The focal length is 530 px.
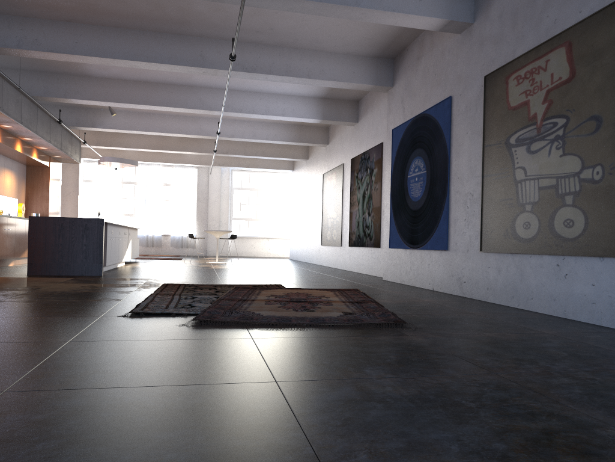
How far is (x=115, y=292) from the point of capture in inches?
244

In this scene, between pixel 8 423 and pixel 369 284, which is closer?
pixel 8 423

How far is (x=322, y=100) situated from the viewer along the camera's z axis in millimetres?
12191

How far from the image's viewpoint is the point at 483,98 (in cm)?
641

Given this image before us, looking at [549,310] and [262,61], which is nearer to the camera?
[549,310]

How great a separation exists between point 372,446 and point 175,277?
794cm

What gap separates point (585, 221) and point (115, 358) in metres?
3.95

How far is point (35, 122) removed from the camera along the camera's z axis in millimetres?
10842

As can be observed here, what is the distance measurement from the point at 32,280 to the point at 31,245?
1211mm

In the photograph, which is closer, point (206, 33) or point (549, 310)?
point (549, 310)

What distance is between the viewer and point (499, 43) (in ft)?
20.1

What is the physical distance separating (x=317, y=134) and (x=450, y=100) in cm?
821

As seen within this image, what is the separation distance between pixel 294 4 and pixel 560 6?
9.73 ft

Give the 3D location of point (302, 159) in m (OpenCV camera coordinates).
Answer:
(-0.92, -2.81, 18.04)

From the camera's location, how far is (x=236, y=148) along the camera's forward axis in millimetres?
17450

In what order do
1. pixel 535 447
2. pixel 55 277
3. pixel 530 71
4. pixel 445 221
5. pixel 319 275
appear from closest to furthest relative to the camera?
pixel 535 447, pixel 530 71, pixel 445 221, pixel 55 277, pixel 319 275

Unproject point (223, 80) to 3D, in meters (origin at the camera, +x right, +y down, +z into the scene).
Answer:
(-2.21, -3.36, 11.04)

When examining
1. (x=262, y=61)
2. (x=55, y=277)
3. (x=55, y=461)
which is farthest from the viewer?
(x=262, y=61)

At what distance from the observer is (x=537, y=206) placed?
5.35 m

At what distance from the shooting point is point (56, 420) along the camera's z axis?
1.83 meters

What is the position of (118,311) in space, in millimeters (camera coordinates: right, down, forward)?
(-1837, 594, 4608)

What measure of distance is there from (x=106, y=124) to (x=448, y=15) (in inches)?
402

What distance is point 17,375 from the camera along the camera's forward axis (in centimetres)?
241
